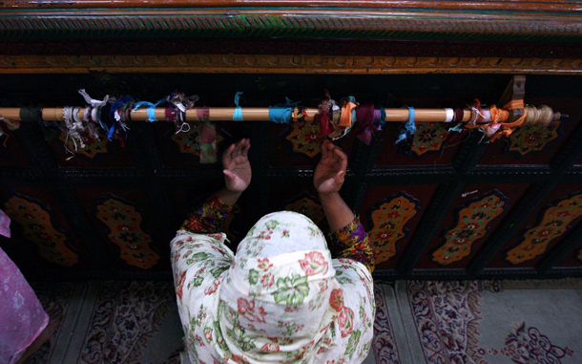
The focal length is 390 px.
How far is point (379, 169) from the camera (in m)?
1.358
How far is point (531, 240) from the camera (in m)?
1.709
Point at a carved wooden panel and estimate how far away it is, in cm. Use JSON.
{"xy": [470, 224], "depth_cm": 159.7}
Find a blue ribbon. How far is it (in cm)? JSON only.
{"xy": [113, 113], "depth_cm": 104.7}
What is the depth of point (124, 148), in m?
1.266
